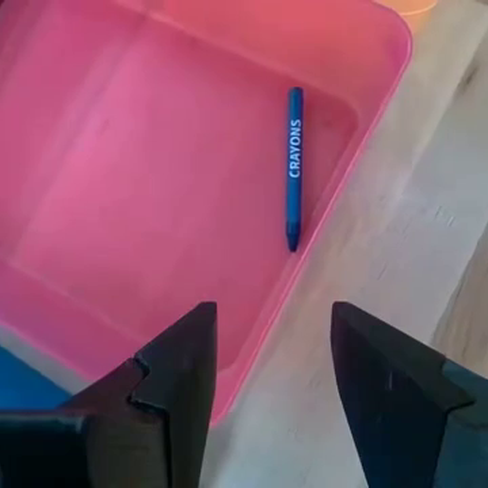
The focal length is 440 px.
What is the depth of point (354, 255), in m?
0.23
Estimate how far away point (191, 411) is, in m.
0.07
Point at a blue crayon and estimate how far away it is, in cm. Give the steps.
Location: (297, 117)
Opposite edges: (292, 251), (297, 88)
Size in pixels = √((297 - 292)² + (251 - 88)²) = 163 px
True size ≈ 8.7 cm
Distance = focal length × true size / size in pixels = 440 × 8.7 / 163 = 23.5 cm
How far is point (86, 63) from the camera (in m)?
0.26
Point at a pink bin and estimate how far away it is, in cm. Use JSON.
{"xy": [68, 185], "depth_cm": 25.3}
